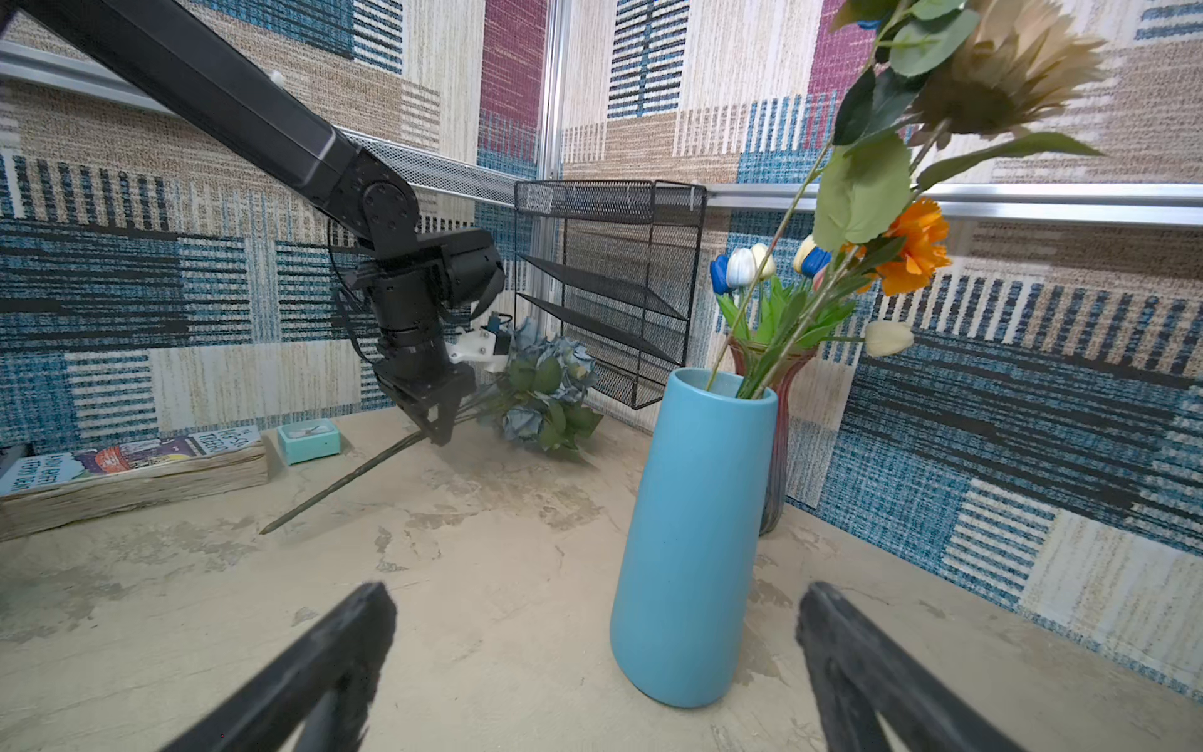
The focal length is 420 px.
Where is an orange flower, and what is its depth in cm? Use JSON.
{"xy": [921, 225], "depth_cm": 27.2}
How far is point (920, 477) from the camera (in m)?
0.516
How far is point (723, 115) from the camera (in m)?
0.630
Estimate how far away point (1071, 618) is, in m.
0.436
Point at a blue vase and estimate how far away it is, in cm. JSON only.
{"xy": [695, 523], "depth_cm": 26.9}
